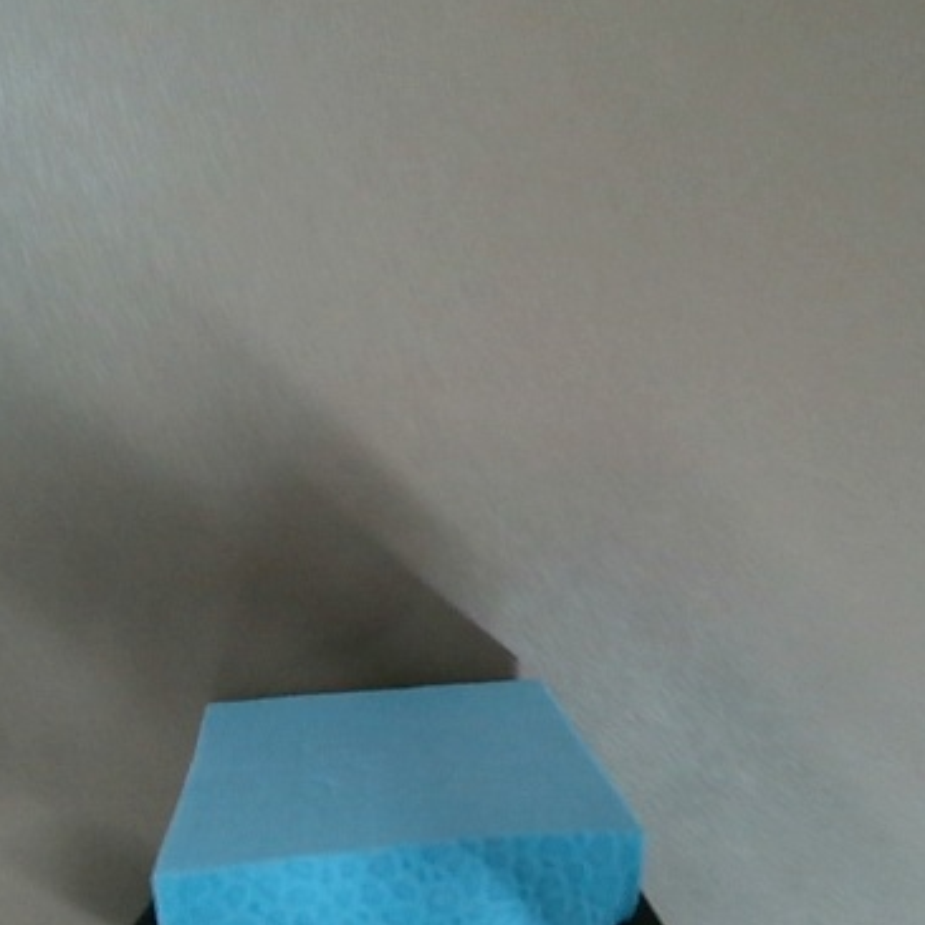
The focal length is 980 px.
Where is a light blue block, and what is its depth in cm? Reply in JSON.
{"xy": [395, 880], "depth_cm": 11.8}
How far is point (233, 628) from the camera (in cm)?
17.2
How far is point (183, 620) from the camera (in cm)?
16.9
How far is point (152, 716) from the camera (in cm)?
17.2
